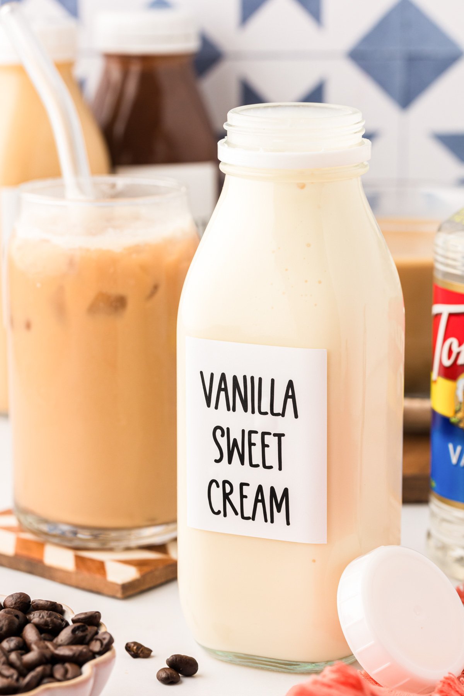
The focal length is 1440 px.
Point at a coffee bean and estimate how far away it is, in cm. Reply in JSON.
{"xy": [72, 654], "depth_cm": 41.5}
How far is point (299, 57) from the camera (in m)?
0.722
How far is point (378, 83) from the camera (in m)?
0.716
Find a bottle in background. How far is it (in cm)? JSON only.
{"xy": [156, 101], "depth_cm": 69.0}
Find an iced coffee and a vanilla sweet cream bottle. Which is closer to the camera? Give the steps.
Iced coffee: at (96, 358), depth ≈ 50.5 cm
Vanilla sweet cream bottle: at (286, 388), depth ≈ 43.4 cm
Depths: 43.4 < 50.5
Closer: vanilla sweet cream bottle
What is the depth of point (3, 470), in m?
0.621
